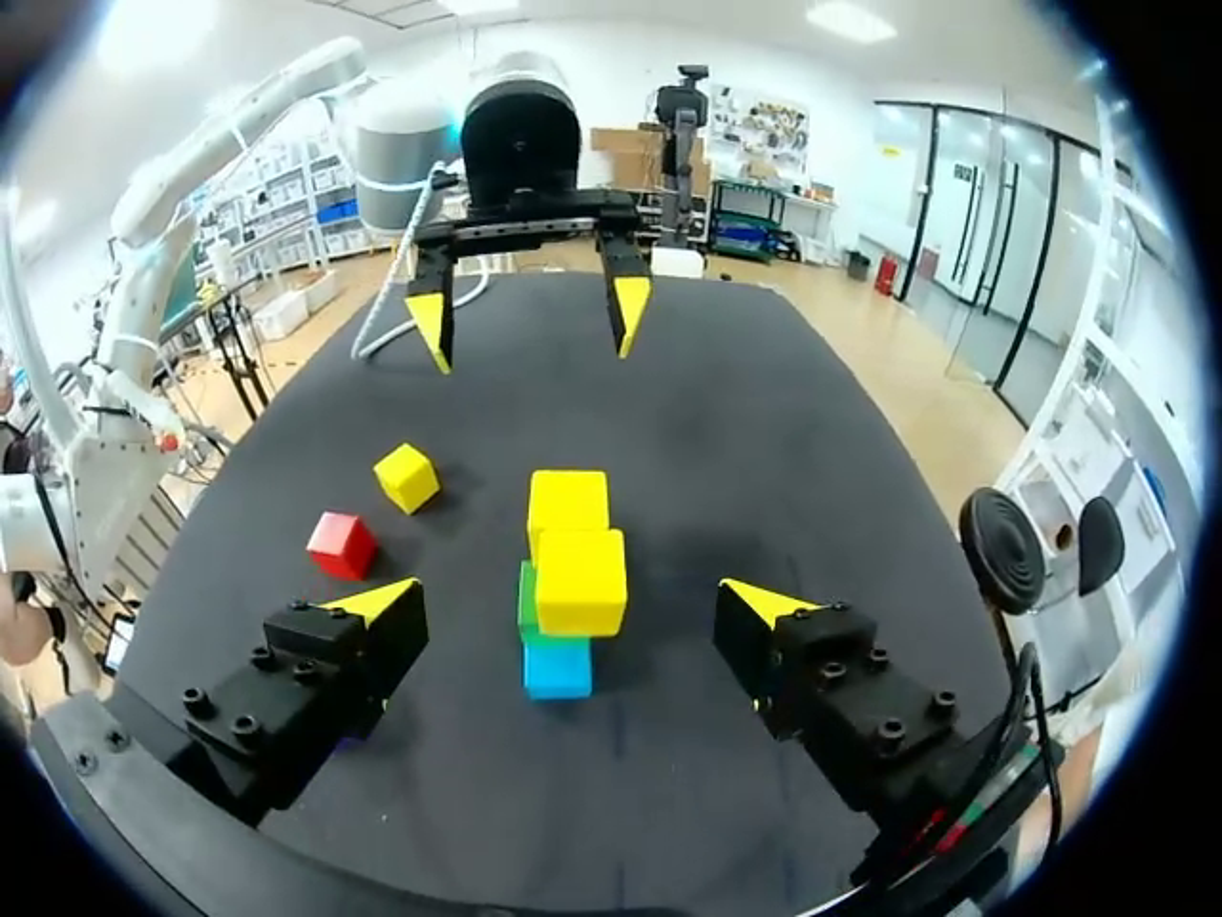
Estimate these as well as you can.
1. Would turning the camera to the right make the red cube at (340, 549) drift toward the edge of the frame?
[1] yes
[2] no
[1]
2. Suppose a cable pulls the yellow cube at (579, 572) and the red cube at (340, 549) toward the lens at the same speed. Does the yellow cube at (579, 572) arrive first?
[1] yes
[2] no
[1]
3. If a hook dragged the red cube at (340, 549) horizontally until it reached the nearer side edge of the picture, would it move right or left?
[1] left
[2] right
[1]
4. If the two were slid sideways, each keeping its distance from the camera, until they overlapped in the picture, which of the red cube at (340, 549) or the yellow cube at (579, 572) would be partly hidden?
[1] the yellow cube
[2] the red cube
[2]
